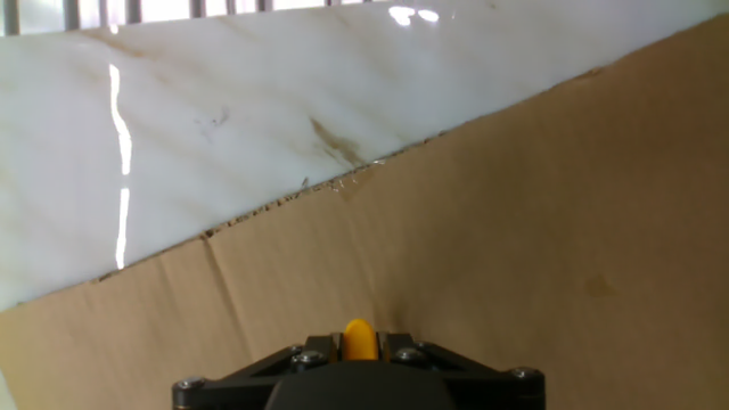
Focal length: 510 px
Q1. Is the spot at pixel [596, 96] at a shallower depth than the spot at pixel [14, 60]? Answer yes or no.
A1. yes

Q2. please estimate depth for the spot at pixel [455, 270]
A2. 0.278 m, roughly.

Q3. Taking depth into account, what's the distance between the spot at pixel [14, 60] and the spot at pixel [297, 178]?
A3. Roughly 0.187 m.

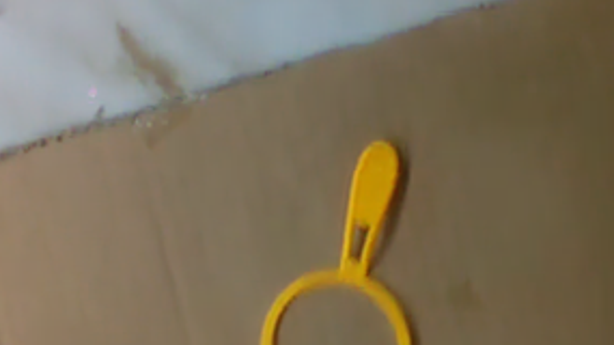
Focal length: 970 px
Q4. please estimate depth for the spot at pixel [9, 223]
A4. 0.402 m, roughly.

Q5. Taking depth into account, what's the distance between the spot at pixel [143, 52] and the spot at pixel [29, 240]?
A5. Roughly 0.088 m.

